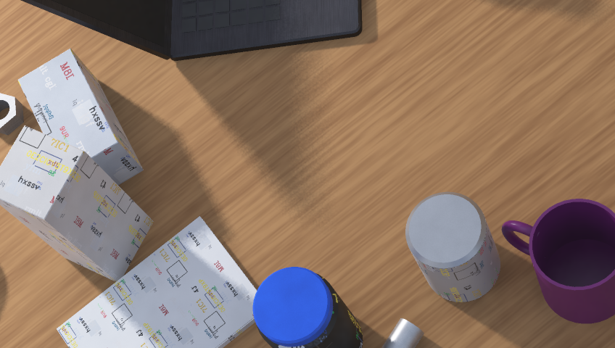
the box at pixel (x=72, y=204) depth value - 1.33 metres
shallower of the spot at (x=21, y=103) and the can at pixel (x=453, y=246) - the can at pixel (x=453, y=246)
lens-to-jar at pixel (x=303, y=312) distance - 1.27 metres
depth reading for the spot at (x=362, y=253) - 1.41 metres
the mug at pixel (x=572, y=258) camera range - 1.35 metres
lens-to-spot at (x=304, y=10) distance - 1.53 metres
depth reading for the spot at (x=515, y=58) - 1.46 metres
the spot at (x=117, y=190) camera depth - 1.40 metres
